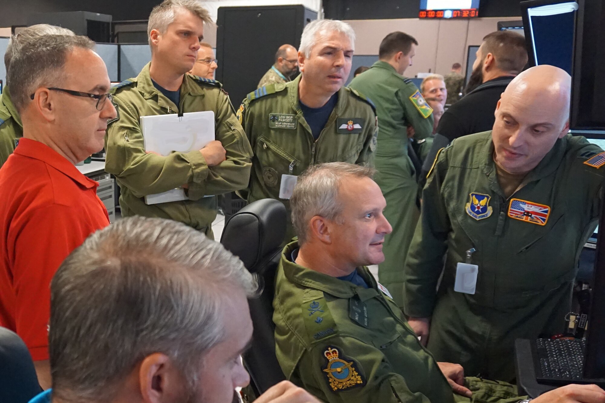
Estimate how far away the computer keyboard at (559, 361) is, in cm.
139.1
